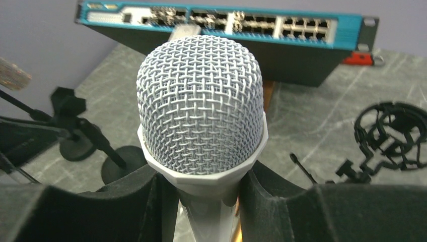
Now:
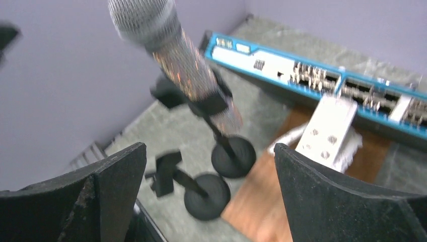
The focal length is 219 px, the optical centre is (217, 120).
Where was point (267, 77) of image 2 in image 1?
[135, 27]
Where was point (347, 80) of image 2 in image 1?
[192, 11]
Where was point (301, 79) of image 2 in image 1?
[159, 19]
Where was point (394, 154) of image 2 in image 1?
[278, 92]
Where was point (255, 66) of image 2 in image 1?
[124, 20]
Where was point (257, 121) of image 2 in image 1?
hidden
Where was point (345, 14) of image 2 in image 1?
out of view
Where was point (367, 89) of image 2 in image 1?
[206, 15]
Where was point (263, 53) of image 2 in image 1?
[129, 8]
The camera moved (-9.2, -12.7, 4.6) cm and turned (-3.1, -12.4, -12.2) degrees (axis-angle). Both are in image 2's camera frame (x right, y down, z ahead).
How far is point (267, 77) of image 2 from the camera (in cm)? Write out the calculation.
In image 1: (135, 27)
Lens distortion: small
Corrected for the turn = (135, 27) rotated by (3.1, 12.4, 12.2) degrees = (206, 7)
Parallax in y = 7 - 77 = -70 px
Pixels from centre = 7 - 120 = -113 px
Depth = (focal length * move down - pixels from centre * move ahead) / parallax = (219 * (-12.7) - (-113) * 4.6) / (-70) = (-2781.3 - (-519.8)) / (-70) = -2261.5 / (-70) = 32.3 cm
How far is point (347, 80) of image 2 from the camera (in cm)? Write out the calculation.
In image 1: (192, 11)
Lens distortion: small
Corrected for the turn = (192, 11) rotated by (3.1, 12.4, 12.2) degrees = (265, -3)
Parallax in y = -3 - 80 = -83 px
Pixels from centre = -3 - 120 = -123 px
Depth = (focal length * move down - pixels from centre * move ahead) / parallax = (219 * (-12.7) - (-123) * 4.6) / (-83) = (-2781.3 - (-565.8)) / (-83) = -2215.5 / (-83) = 26.7 cm
